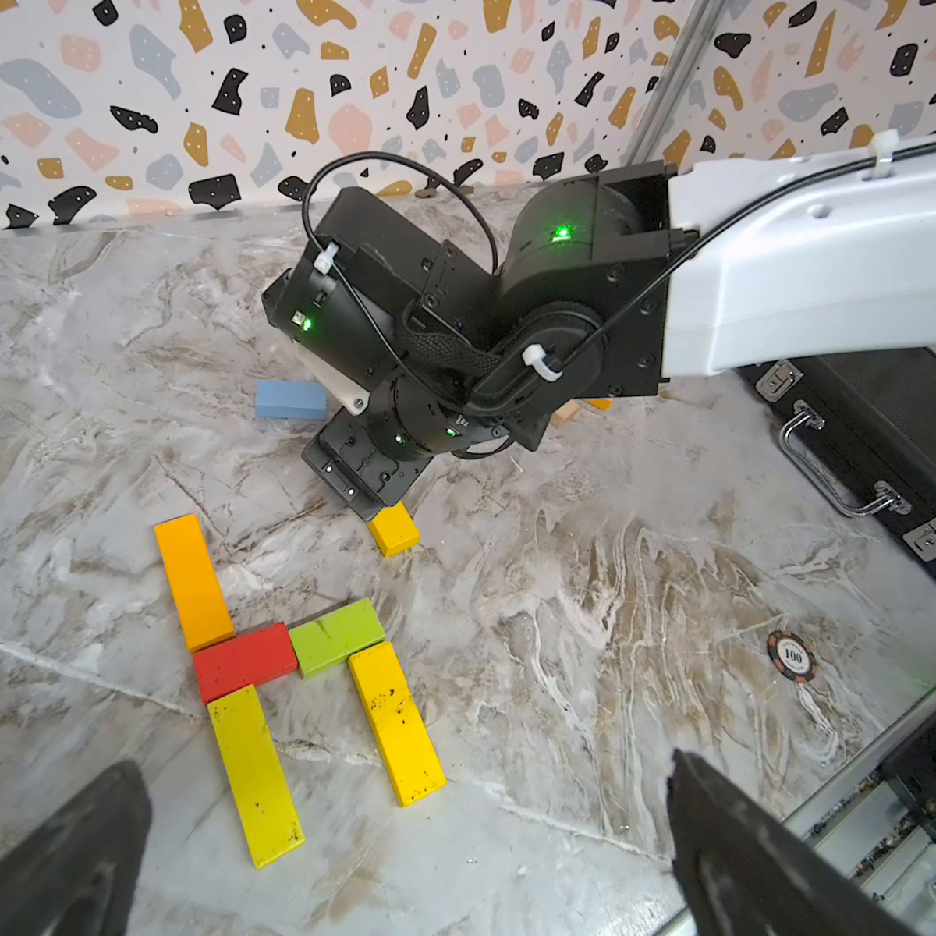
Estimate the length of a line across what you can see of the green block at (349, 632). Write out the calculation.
Actual span ≈ 5.8 cm
Edges: (297, 655), (378, 620)
Span in pixels = √((378 - 297)² + (655 - 620)²) = 88 px
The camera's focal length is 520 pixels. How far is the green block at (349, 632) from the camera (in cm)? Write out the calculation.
Distance from the camera = focal length × actual span / span in pixels = 520 × 5.8 / 88 = 34.3 cm
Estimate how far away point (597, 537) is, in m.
0.450
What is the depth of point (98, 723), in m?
0.314
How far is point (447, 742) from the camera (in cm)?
34.5
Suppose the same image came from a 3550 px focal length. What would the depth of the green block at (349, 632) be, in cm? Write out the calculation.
Distance from the camera = focal length × actual span / span in pixels = 3550 × 5.8 / 88 = 234.0 cm
